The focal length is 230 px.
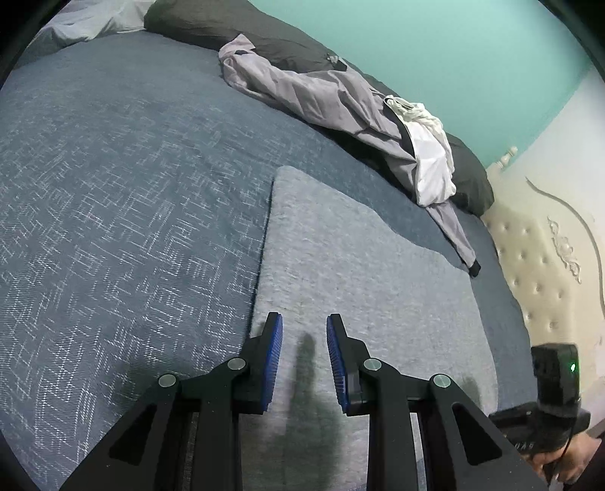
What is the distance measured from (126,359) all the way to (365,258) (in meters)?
0.204

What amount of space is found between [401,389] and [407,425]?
0.015 meters

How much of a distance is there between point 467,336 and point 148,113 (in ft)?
1.676

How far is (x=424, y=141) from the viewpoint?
1.421 feet

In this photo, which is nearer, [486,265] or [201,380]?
[201,380]

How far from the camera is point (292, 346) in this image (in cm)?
12.9

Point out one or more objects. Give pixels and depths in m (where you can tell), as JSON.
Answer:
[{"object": "white garment", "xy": [431, 150], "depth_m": 0.437}, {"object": "lilac jacket", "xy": [321, 94], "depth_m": 0.331}, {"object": "bed", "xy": [113, 188], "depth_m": 0.123}, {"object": "light grey ribbed garment", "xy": [362, 264], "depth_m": 0.209}, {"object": "cream tufted headboard", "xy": [540, 272]}]

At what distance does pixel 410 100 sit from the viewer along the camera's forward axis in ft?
2.654

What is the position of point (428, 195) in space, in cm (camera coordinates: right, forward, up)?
(29.2, 48.1, 15.3)

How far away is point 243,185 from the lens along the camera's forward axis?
0.206m

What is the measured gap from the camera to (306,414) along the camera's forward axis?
108mm

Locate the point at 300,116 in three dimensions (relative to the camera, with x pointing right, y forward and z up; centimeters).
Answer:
(-0.6, 36.7, 26.1)

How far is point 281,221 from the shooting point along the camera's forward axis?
17.8 cm

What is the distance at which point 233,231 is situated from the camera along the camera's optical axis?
17.2 cm

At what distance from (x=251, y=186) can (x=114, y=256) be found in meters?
0.140

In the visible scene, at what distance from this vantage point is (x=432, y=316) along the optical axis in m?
0.242

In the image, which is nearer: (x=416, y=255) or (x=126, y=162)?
(x=126, y=162)

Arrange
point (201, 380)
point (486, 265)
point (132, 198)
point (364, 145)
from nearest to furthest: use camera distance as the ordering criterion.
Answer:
point (201, 380)
point (132, 198)
point (364, 145)
point (486, 265)
